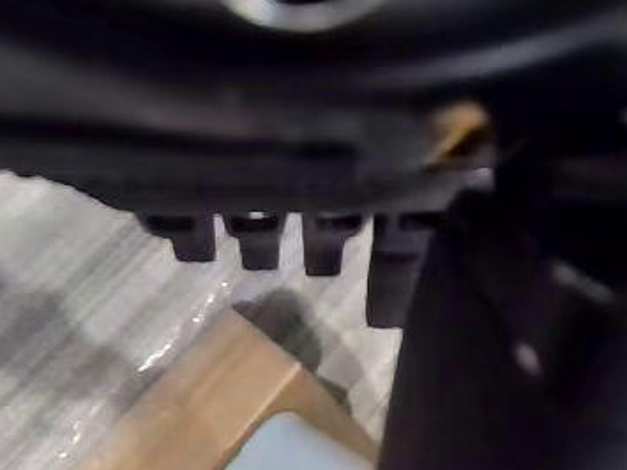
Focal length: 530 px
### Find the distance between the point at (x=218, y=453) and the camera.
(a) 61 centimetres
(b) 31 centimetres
(a)

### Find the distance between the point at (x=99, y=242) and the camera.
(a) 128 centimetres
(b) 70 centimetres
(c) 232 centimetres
(b)

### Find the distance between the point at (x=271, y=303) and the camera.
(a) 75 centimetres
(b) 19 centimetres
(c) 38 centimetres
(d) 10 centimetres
(a)

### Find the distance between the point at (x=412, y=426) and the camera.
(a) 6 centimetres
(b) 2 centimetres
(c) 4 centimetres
(a)

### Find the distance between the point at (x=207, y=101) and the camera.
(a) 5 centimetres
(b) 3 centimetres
(a)

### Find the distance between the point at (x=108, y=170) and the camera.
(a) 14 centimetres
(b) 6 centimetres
(b)

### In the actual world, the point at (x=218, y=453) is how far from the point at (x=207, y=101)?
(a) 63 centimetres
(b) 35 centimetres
(a)

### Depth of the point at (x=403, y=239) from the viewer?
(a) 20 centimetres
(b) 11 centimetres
(b)

